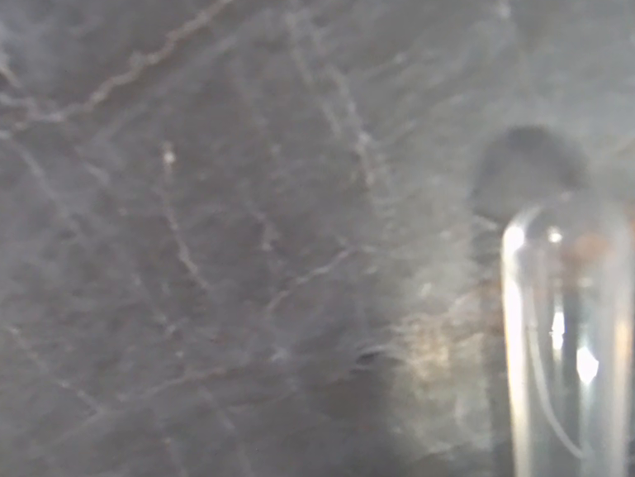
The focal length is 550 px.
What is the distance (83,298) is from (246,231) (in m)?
0.022

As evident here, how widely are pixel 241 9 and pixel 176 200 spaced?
2.0 centimetres

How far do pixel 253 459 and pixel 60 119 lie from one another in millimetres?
50

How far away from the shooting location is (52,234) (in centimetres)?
6.5

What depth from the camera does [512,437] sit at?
0.083 m

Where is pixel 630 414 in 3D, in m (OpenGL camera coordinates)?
(0.046, -0.025, -0.084)

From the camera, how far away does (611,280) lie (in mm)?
74

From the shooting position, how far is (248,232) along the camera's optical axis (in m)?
0.068

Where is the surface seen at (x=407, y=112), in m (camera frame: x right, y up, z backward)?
(0.010, 0.012, -0.066)

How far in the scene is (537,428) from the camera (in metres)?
0.081

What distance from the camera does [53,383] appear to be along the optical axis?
71 mm

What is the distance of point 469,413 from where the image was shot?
0.263ft

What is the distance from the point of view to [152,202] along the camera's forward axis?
0.065 metres

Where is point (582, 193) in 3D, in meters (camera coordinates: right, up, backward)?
(0.031, 0.004, -0.072)

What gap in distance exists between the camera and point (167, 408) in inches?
2.92

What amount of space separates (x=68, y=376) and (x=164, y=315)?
0.016m

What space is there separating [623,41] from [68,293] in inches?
2.70

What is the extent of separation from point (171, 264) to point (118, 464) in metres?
0.031
